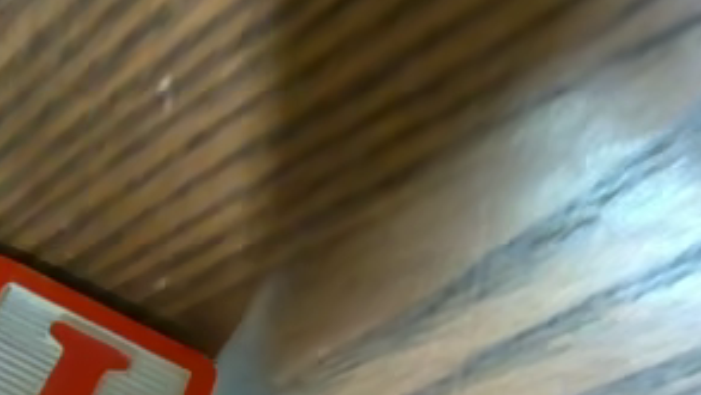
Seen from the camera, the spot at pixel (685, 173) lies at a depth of 3 in.
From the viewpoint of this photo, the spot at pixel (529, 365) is 3 in away.
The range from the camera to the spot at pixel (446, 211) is 3 in.
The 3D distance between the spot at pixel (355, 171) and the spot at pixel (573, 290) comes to 1 in.
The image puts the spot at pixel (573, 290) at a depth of 3 in.
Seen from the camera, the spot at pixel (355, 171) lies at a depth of 3 in.
